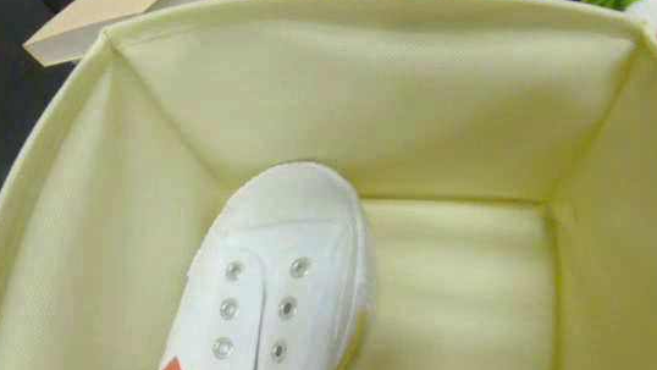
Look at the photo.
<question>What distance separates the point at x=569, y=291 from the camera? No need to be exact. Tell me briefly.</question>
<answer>17 cm, roughly.</answer>
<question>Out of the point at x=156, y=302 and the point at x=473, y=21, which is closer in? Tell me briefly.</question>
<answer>Going with the point at x=473, y=21.</answer>
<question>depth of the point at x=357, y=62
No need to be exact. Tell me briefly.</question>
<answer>I'd estimate 13 cm.</answer>
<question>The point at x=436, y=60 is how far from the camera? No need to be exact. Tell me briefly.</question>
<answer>It's 12 cm away.</answer>
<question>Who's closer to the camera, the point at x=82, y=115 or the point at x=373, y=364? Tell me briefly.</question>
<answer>I'd say the point at x=82, y=115.</answer>
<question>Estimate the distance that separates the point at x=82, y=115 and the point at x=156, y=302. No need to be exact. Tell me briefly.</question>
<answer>About 9 cm.</answer>
